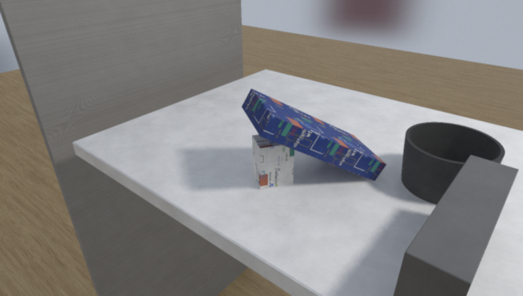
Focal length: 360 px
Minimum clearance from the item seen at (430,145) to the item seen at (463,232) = 2 centimeters
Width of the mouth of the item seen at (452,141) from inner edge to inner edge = 12 centimeters
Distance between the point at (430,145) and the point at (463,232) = 30 centimeters
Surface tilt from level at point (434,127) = 86°
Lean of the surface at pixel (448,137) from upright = 5°
